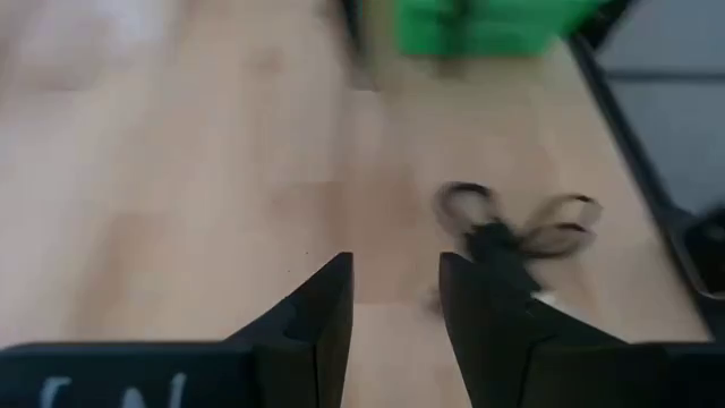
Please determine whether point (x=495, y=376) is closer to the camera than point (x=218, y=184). yes
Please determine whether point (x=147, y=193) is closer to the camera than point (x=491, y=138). yes
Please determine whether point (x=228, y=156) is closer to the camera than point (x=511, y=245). no
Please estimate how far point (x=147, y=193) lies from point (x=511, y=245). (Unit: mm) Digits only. 222
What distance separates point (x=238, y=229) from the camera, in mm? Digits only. 223
